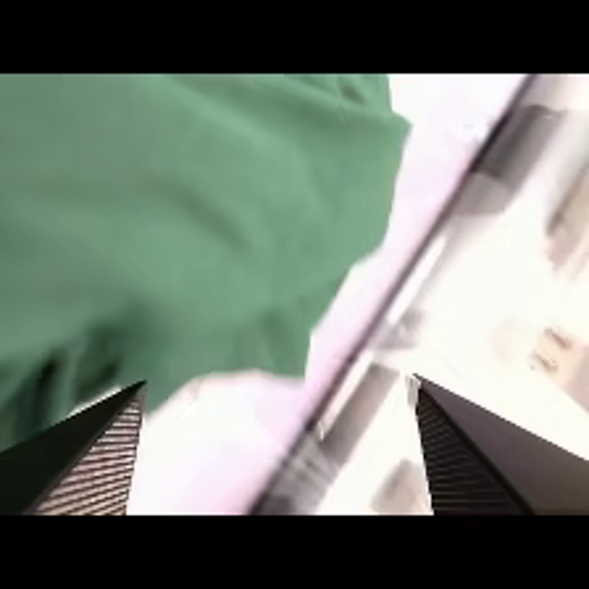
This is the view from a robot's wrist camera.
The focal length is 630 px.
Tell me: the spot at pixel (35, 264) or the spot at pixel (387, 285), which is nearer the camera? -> spot at pixel (35, 264)
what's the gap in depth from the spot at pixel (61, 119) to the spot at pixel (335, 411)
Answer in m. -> 0.151
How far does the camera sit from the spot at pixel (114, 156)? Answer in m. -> 0.237
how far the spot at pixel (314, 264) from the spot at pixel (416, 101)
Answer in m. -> 0.105
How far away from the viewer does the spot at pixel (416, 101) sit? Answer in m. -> 0.336
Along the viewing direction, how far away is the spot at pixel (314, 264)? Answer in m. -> 0.324
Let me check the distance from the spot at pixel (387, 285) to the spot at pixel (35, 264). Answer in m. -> 0.205
